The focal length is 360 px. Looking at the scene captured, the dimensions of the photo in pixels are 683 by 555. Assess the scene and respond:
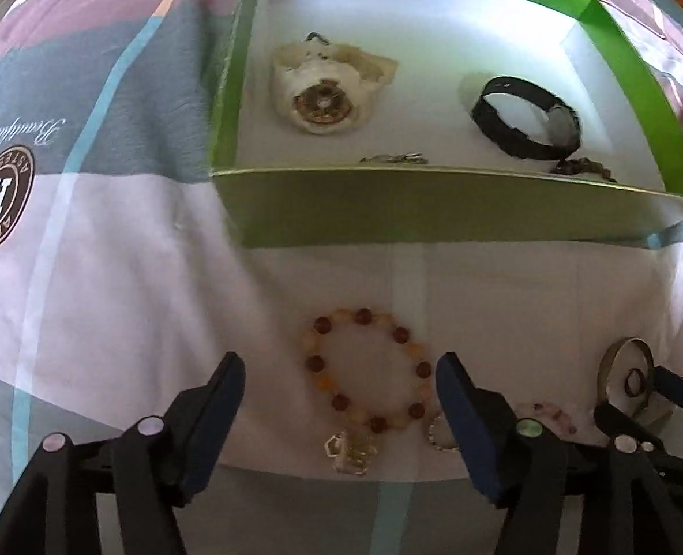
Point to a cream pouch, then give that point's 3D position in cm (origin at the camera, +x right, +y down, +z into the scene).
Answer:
(321,84), at (-0.9, -9.0, 14.8)

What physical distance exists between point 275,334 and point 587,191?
0.15m

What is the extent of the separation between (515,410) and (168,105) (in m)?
0.26

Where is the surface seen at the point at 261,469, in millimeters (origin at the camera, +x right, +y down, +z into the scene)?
(-35, 86, 139)

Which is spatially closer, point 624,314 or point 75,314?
point 75,314

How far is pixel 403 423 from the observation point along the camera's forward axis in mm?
150

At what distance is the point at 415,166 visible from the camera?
10.0 centimetres

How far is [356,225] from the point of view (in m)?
0.14

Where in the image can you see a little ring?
(439, 432)

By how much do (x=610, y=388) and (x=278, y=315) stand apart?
0.656ft

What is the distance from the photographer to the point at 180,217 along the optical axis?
162mm

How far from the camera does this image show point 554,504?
0.161 ft

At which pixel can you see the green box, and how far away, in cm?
(454, 211), 13.3 cm

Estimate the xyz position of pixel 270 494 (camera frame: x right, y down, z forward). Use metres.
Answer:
(-0.032, 0.098, 0.136)

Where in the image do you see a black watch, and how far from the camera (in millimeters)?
(522, 116), 202 millimeters

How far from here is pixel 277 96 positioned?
0.525 ft

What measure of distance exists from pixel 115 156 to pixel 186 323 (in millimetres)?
109

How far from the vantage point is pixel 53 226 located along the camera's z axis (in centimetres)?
15.3

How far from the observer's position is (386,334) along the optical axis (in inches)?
6.26

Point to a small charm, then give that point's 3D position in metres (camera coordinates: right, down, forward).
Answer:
[351, 450], at (0.004, 0.074, 0.139)

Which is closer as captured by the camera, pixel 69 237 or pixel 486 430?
pixel 486 430

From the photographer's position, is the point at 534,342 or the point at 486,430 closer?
the point at 486,430

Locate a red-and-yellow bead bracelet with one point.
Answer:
(401, 333)
